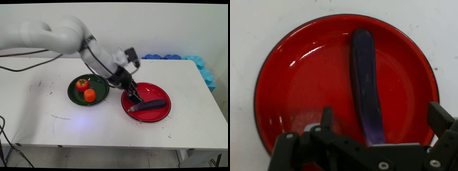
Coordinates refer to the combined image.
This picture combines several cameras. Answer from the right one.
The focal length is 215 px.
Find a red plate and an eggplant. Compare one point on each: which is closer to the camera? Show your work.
Red plate: pixel (312, 89), depth ≈ 31.2 cm
Eggplant: pixel (364, 81), depth ≈ 28.1 cm
Depths: 28.1 < 31.2
Closer: eggplant
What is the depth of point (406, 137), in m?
0.285
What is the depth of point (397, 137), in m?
0.290
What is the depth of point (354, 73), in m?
0.294
